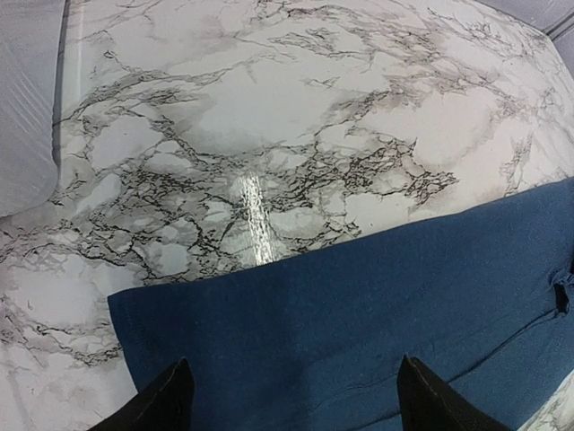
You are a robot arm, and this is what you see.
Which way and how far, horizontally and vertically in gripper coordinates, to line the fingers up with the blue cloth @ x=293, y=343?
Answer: left 0.1 centimetres / down 6.7 centimetres
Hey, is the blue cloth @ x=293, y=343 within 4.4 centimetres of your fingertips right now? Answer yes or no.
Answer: no
